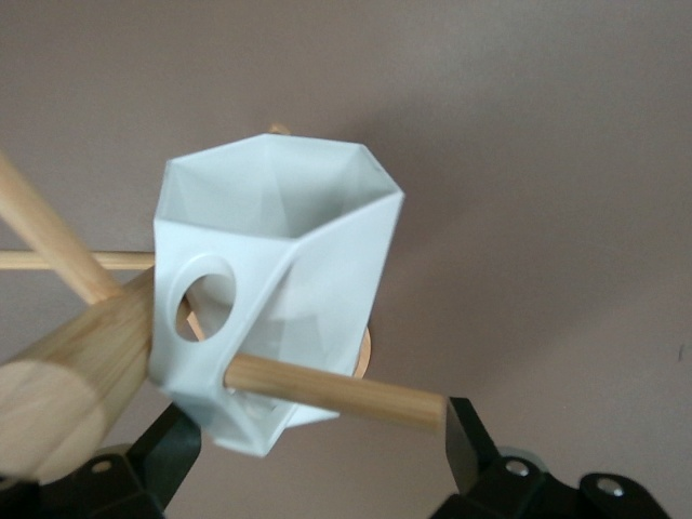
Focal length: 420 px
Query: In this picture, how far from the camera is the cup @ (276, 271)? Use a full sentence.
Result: Seen from the camera, the cup @ (276, 271) lies at a depth of 11.1 cm.
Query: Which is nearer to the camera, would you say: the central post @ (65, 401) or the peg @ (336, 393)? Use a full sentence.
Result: Between the peg @ (336, 393) and the central post @ (65, 401), the nearer to the camera turns out to be the central post.
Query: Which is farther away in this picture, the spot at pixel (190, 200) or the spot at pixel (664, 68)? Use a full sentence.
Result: Of the spot at pixel (190, 200) and the spot at pixel (664, 68), the camera is farther from the spot at pixel (664, 68).
